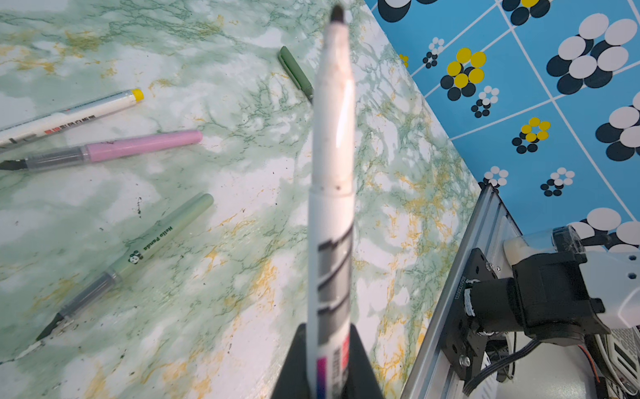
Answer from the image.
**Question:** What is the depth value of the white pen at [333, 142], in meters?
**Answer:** Roughly 0.052 meters.

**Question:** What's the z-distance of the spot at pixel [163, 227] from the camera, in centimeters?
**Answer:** Roughly 20.2 centimeters.

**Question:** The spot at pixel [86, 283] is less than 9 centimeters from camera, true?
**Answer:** Nope.

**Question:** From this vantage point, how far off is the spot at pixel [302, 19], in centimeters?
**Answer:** Roughly 40.2 centimeters.

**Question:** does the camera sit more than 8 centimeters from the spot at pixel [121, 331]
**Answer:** Yep.

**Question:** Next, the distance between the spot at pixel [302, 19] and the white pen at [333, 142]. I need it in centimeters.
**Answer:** Roughly 42.8 centimeters.

